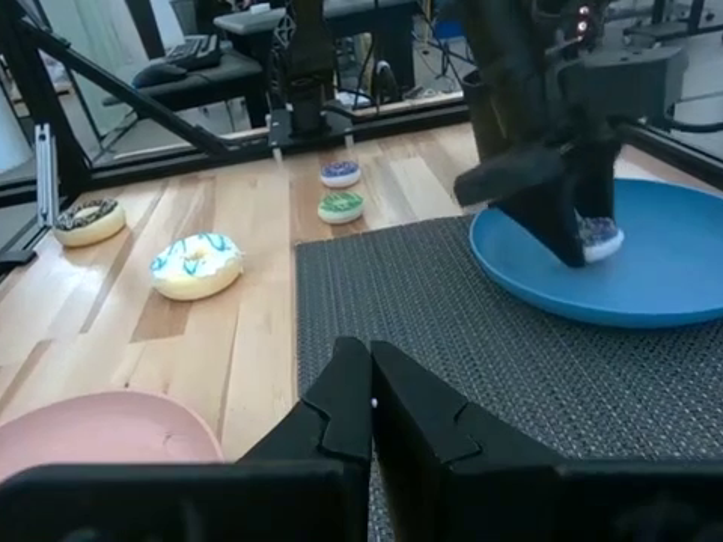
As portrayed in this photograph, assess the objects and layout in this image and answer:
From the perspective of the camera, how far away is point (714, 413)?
273 mm

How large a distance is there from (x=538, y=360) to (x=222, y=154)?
1.888 feet

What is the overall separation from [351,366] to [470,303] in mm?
297

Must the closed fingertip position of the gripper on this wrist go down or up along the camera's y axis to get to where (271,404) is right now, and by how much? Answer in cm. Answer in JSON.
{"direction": "down", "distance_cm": 6.5}

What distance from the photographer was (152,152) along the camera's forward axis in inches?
31.22

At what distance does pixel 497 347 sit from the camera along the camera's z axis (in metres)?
0.333

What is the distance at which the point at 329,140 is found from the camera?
727mm

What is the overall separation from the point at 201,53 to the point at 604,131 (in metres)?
1.158

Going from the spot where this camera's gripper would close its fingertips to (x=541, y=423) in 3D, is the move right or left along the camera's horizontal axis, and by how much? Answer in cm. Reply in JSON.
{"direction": "right", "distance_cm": 9.7}

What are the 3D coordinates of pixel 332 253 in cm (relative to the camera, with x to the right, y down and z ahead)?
(-2.9, -1.6, 46.6)

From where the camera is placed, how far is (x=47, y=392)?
34.0 cm

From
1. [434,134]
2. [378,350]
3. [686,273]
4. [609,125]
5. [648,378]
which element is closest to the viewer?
[378,350]

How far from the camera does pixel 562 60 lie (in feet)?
1.075

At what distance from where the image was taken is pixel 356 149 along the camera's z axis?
727 mm

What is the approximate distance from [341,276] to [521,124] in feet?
0.606

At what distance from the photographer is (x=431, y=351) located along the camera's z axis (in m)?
0.337

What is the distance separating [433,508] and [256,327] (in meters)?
0.329

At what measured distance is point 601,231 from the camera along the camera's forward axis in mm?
389

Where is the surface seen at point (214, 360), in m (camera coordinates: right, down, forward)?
(-0.108, 0.066, 0.352)

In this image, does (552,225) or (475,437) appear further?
(552,225)

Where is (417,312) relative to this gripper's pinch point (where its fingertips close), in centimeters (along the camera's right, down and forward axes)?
(4.0, 1.1, 26.5)

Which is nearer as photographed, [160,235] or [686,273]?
[686,273]

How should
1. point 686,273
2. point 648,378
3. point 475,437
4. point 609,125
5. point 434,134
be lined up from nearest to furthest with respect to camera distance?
point 475,437 < point 648,378 < point 609,125 < point 686,273 < point 434,134

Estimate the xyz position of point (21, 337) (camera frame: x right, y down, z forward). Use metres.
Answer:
(-0.296, 0.059, 0.403)

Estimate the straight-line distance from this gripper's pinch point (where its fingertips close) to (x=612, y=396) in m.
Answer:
0.234

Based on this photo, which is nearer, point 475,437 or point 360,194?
point 475,437

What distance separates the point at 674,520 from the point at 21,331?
498mm
